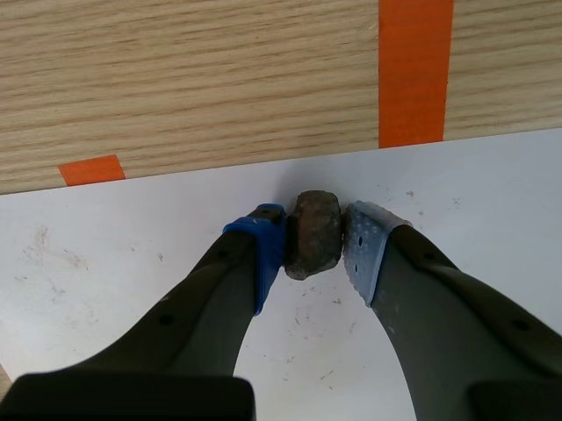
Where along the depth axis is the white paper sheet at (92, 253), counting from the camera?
0.125 meters
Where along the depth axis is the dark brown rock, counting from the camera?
0.122 meters
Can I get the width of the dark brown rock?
0.020 meters
